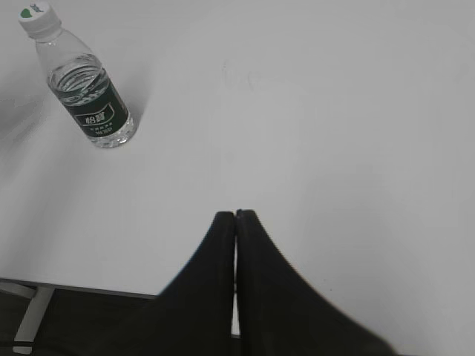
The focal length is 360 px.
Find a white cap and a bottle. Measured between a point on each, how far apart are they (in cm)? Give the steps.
White cap: pixel (38, 18), depth ≈ 30.8 cm
Bottle: pixel (78, 79), depth ≈ 35.2 cm
Gap across the image ≈ 4.3 cm
Depth gap = 35.2 - 30.8 = 4.4 cm
Distance = √(gap across the image² + depth gap²) = √(4.3² + 4.4²) = 6.2 cm
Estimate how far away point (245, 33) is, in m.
0.55
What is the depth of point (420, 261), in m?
0.32
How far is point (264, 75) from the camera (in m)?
0.49
